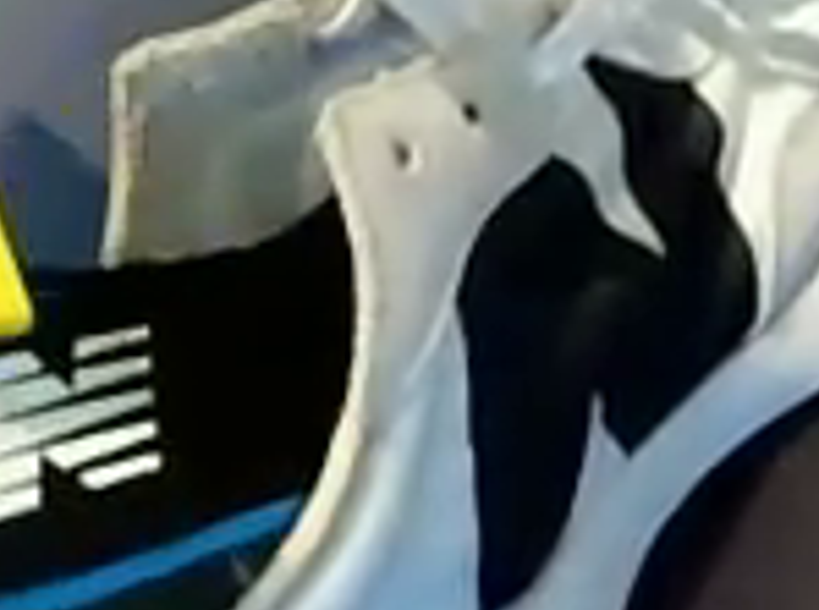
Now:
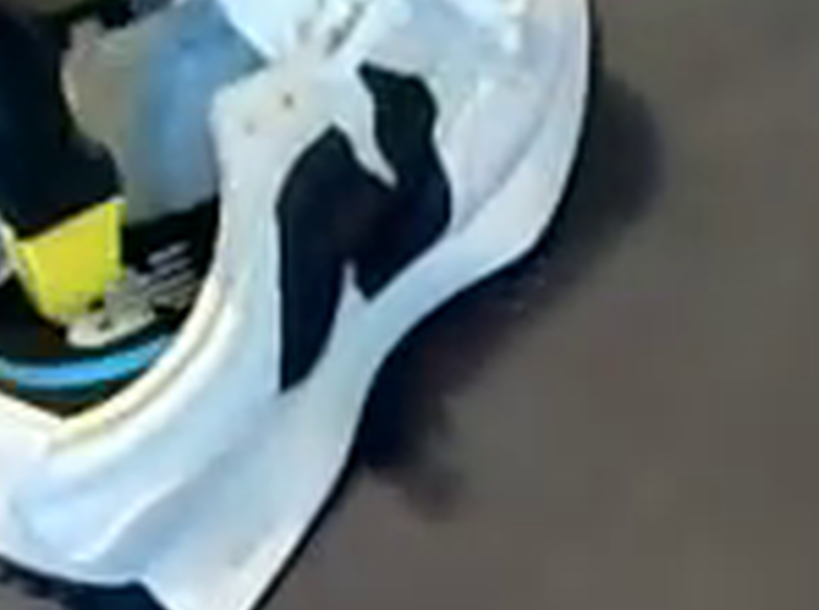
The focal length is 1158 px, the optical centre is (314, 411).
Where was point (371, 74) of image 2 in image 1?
[607, 74]
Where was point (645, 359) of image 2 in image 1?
out of view
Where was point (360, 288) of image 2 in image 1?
[614, 436]
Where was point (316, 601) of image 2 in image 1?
out of view
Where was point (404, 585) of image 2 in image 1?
out of view
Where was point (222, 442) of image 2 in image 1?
out of view
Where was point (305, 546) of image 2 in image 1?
out of view
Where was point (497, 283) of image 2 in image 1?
out of view
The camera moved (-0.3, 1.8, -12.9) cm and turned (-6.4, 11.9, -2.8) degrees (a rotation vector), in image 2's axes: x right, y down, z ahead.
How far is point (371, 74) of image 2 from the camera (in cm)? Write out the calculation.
Same point in image 1: (607, 74)
Lens distortion: too large to triangulate
Estimated depth: about 31.5 cm
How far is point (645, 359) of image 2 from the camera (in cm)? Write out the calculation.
Same point in image 1: out of view, so can't triangulate
Estimated depth: about 33.1 cm
